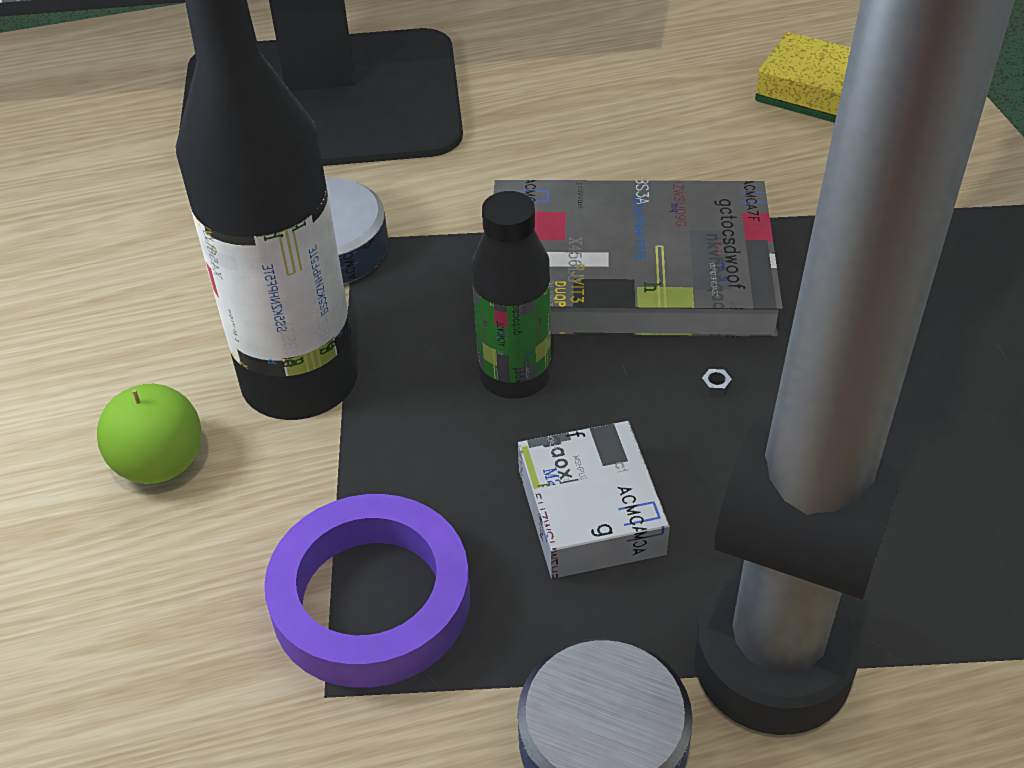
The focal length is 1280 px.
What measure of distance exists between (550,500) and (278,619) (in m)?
0.162

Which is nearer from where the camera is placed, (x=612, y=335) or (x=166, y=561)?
(x=166, y=561)

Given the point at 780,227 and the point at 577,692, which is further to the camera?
the point at 780,227

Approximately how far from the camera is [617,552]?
709 mm

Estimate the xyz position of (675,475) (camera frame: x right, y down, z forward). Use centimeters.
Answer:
(9.7, 5.4, 76.2)

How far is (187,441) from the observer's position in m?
0.746

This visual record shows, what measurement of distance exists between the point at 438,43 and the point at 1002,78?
184.0 cm

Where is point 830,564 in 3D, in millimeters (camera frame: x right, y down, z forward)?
(135, 77, 545)

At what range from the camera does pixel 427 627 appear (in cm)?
66.7

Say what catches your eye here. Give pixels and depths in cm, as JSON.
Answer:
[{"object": "box", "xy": [592, 499], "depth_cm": 71.6}, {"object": "book", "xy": [656, 256], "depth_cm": 85.6}]

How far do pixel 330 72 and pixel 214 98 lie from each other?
1.266ft

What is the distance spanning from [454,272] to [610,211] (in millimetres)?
116

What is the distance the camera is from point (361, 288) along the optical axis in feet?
2.890

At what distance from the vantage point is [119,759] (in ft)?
2.127

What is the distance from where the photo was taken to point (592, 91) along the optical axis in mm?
1032

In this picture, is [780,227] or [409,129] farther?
[409,129]

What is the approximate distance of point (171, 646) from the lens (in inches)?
27.26

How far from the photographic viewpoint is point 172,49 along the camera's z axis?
109.2 centimetres
